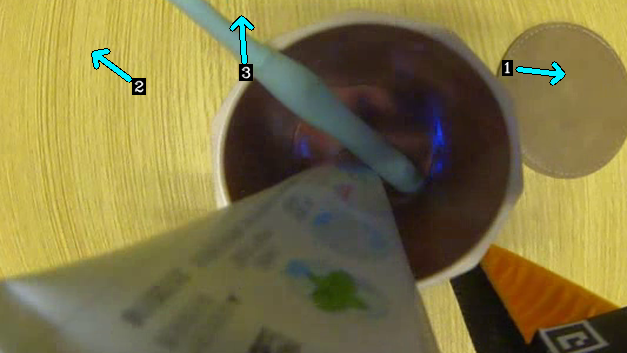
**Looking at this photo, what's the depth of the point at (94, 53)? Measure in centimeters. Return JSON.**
{"estimate_cm": 23.3}

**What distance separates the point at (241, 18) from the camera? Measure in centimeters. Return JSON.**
{"estimate_cm": 21.8}

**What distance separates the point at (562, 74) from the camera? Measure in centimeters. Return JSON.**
{"estimate_cm": 21.1}

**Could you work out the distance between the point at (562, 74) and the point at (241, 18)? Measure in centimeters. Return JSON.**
{"estimate_cm": 22.6}

